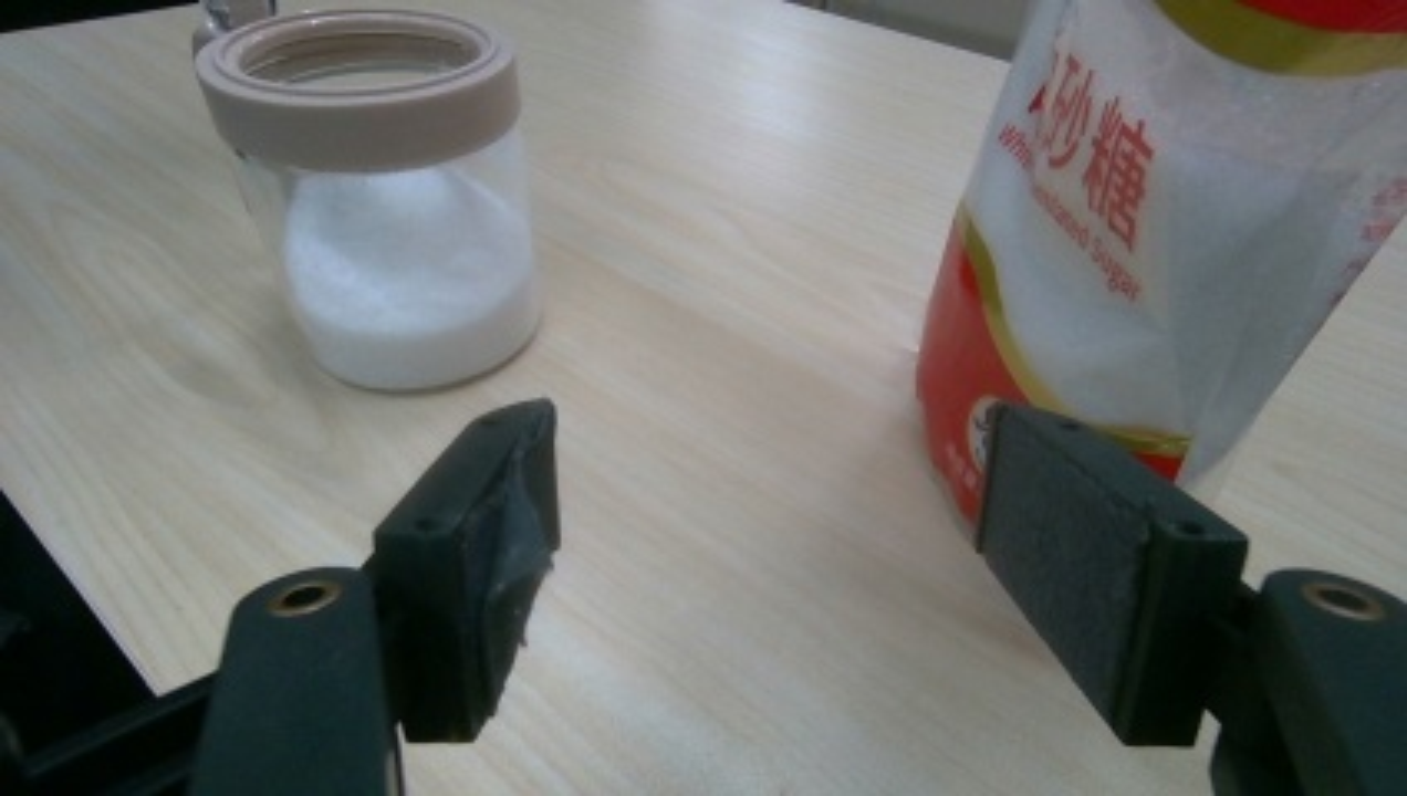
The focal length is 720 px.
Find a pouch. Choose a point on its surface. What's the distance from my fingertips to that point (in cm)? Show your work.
Where the fingertips would meet: pixel (759, 440), depth ≈ 11.2 cm
Pouch: pixel (1146, 233), depth ≈ 12.2 cm
Forward = object depth - fingertip depth = 12.2 - 11.2 = 1.0 cm
Right of the fingertips ≈ 6.7 cm
Down from the fingertips ≈ -3.4 cm
Distance = sqrt(forward^2 + right^2 + down^2) = sqrt(1.0^2 + 6.7^2 + (-3.4)^2) = 7.6 cm
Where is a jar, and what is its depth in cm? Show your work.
Location: (389, 200)
Edges: (246, 201), (527, 176)
Apparent size = sqrt((527 - 246)^2 + (201 - 176)^2) = 282 px
Real size ≈ 7.6 cm
Distance = focal length * real size / apparent size = 720 * 7.6 / 282 = 19.4 cm
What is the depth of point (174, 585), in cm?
17.8
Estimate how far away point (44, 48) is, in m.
0.427
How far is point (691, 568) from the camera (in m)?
0.188
